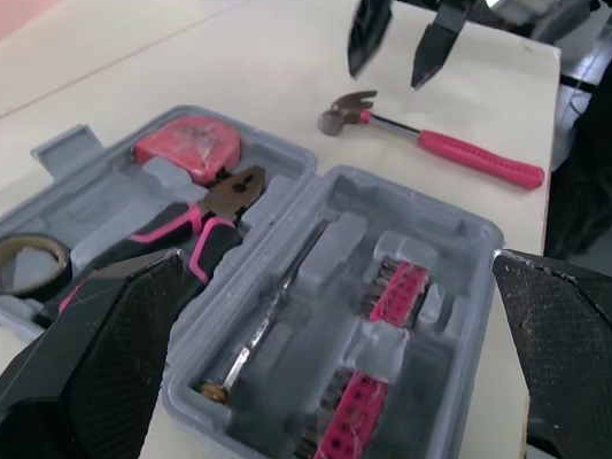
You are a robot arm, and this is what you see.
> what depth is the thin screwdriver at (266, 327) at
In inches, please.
9 inches
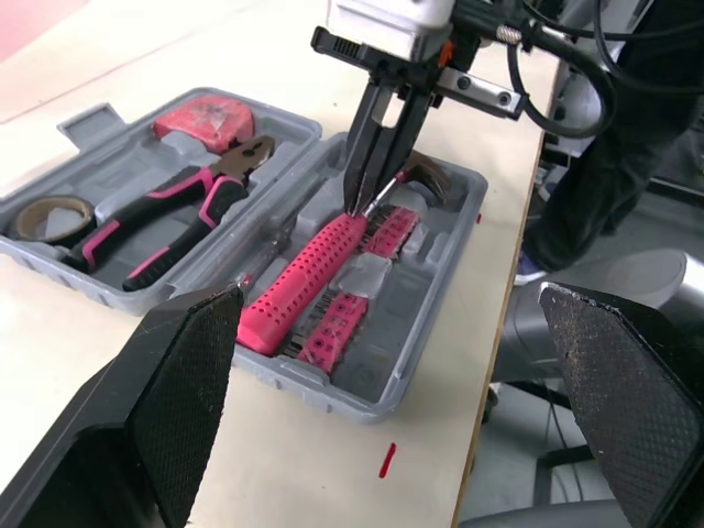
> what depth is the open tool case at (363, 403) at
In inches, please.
7 inches
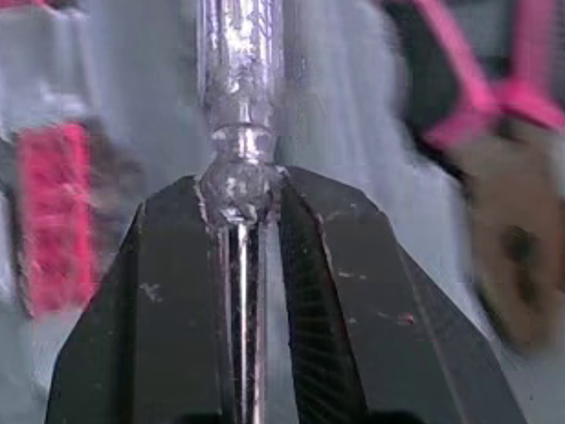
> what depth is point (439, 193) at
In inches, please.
8 inches
